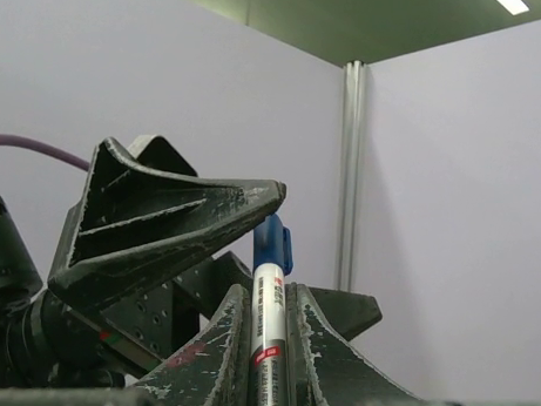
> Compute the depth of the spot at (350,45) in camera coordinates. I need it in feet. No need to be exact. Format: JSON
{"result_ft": 9}
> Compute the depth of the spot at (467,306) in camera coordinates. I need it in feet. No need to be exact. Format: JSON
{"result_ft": 3}
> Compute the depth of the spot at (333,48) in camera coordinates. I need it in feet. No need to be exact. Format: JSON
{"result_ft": 9}
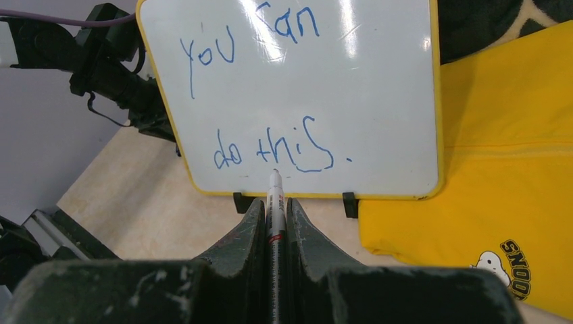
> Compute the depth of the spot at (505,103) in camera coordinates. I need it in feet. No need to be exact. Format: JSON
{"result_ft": 1}
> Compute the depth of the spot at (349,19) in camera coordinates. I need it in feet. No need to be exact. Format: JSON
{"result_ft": 1}
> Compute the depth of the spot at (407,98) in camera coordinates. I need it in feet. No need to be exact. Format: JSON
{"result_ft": 1}
